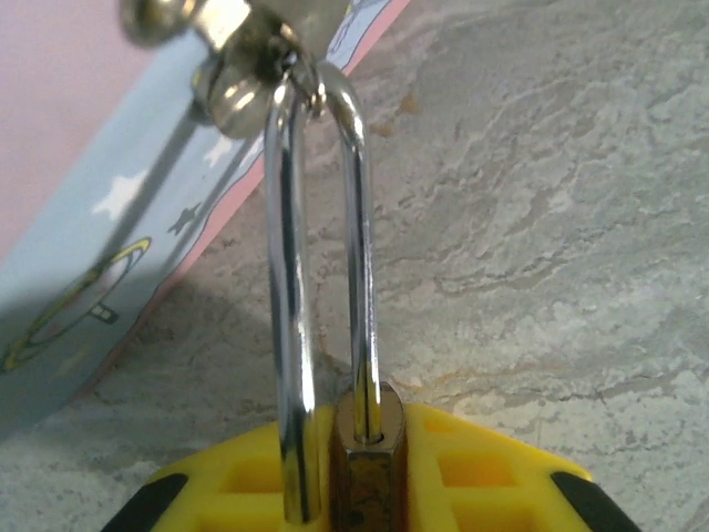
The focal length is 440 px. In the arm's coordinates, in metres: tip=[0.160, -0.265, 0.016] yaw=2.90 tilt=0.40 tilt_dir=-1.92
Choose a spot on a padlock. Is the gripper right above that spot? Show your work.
Padlock: pixel (368, 462)
Going straight down, the gripper lands at: (365, 430)
Offset right in the picture: about -0.001 m
Offset up in the picture: about 0.005 m (measured parallel to the ground, though from here the point appears below the landing spot)
Picture right, in the arm's axes = (cos(yaw), sin(yaw)) = (cos(2.90), sin(2.90)) = (-0.971, 0.239)
Picture up, in the arm's axes = (-sin(yaw), cos(yaw)) = (-0.239, -0.971)
Move = offset right * picture right + offset up * picture up = -0.001 * (-0.971, 0.239) + 0.005 * (-0.239, -0.971) = (0.000, -0.005) m
Target = tip + move = (0.160, -0.265) + (0.000, -0.005) = (0.160, -0.270) m
Length of the move = sqrt(0.000^2 + (-0.005)^2) = 0.005 m
Lined up (within 0.02 m)? 0.005 < 0.02, so yes
